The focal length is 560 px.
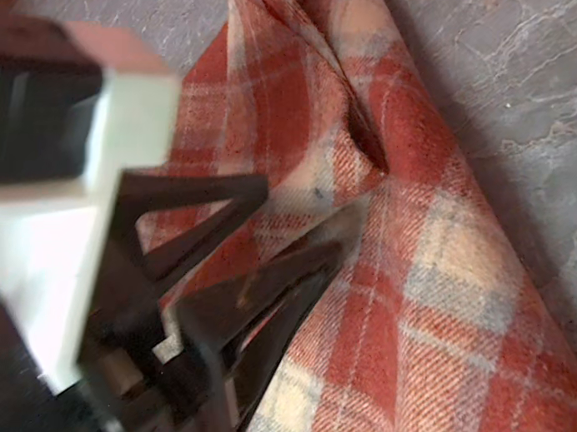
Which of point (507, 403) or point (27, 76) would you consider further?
point (507, 403)

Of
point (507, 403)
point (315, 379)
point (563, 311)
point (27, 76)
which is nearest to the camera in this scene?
point (27, 76)

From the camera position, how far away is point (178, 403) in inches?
7.65

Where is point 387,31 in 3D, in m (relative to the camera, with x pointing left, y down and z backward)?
(-0.048, -0.082, -0.257)

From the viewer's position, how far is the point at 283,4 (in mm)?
286

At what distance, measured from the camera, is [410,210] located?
22.3 cm

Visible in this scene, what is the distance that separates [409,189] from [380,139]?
3.1 cm

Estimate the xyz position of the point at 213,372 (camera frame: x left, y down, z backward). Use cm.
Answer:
(2.1, 4.5, -18.9)

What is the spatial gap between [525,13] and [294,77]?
0.119 m

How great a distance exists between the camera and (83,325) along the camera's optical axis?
0.609ft

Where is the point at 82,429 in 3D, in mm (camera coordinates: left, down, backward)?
(60, 60, -195)

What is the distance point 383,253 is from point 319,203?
0.038 m

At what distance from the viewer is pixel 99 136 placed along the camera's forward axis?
14.6 centimetres

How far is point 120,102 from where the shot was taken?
143mm

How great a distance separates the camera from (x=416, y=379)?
20.7 cm

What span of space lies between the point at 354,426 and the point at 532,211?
0.117m

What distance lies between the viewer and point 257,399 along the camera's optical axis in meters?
0.224

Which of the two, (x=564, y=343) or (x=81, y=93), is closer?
(x=81, y=93)

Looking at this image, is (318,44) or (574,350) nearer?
(574,350)

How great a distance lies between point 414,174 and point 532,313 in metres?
0.069

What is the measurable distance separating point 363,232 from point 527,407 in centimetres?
10.3

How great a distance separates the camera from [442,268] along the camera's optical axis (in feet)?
0.683

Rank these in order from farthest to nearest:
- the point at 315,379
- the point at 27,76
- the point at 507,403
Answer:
the point at 315,379 > the point at 507,403 > the point at 27,76
